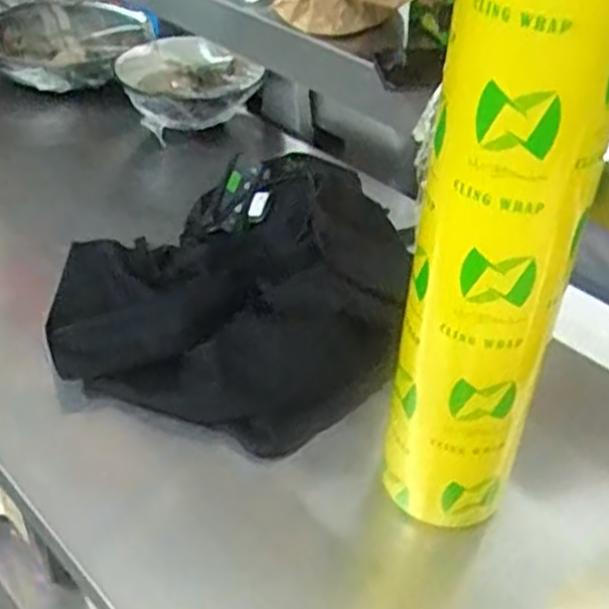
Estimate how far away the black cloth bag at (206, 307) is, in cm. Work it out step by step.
Endpoints: (48, 312), (404, 309)
True span ~ 35.4 cm
Apparent span = sqrt((404 - 48)**2 + (312 - 309)**2) = 356 px
Focal length ~ 780 px
Depth = focal length * true span / apparent span = 780 * 35.4 / 356 = 77.6 cm
